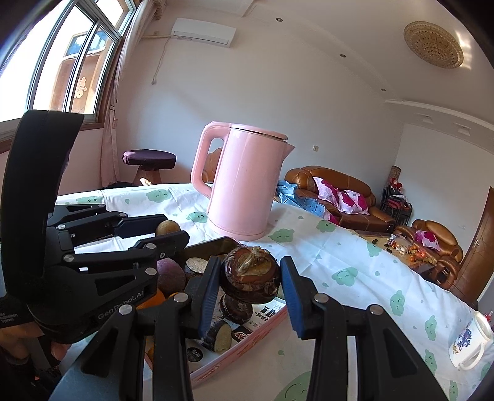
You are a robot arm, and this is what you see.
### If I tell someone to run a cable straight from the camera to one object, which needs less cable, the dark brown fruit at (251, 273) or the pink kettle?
the dark brown fruit

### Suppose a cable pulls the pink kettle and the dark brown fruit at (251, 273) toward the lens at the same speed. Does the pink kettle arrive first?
no

